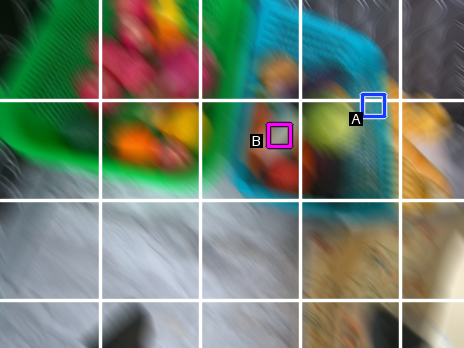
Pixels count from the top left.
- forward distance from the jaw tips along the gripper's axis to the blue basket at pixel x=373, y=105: 15.1 inches
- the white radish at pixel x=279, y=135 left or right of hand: right
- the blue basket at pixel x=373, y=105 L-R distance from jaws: 8.7 inches right
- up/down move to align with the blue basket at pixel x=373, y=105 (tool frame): 1.2 inches up
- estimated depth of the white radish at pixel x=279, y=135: 15.8 inches
